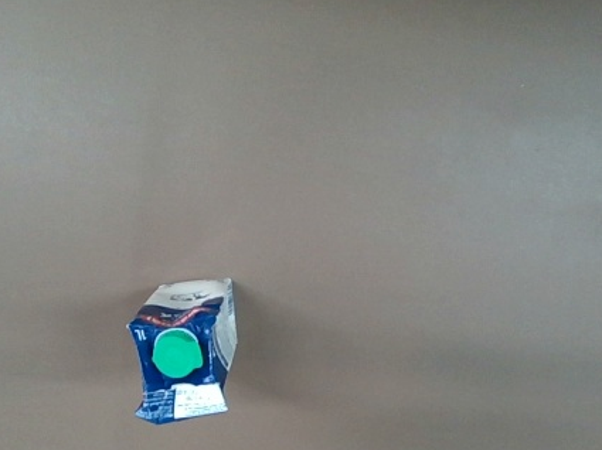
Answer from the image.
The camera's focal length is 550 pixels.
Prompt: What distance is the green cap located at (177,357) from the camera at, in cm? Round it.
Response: Looks like 38 cm.

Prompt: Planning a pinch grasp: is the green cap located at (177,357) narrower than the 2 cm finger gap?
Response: No.

